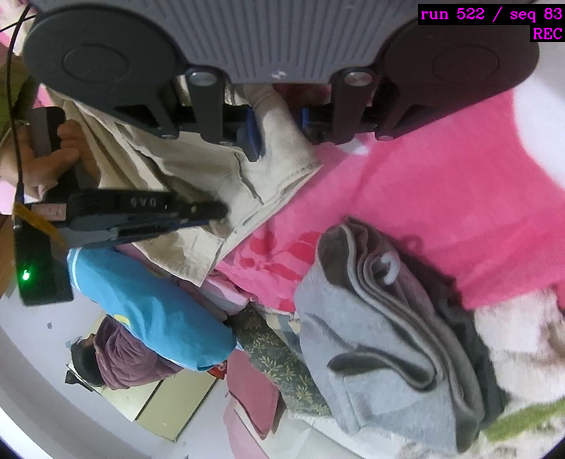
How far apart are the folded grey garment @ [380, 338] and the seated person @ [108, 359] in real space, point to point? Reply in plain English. It's about 91.1 cm.
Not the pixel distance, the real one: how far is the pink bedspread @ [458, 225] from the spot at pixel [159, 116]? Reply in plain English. Approximately 15.8 cm.
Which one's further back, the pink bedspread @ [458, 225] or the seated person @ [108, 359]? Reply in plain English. It would be the seated person.
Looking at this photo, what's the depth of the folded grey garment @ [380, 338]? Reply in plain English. About 16.6 cm.
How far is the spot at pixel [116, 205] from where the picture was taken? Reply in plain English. Approximately 15.7 cm.
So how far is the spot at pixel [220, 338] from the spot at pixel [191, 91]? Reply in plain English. About 53.0 cm.
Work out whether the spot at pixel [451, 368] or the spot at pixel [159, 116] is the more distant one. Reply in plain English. The spot at pixel [451, 368] is the farther one.
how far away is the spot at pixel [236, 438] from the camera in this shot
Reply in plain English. Around 81.1 cm.
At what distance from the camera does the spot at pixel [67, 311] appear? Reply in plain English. 174.3 cm.
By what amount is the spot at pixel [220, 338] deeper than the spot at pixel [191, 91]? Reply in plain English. It's 43.3 cm deeper.
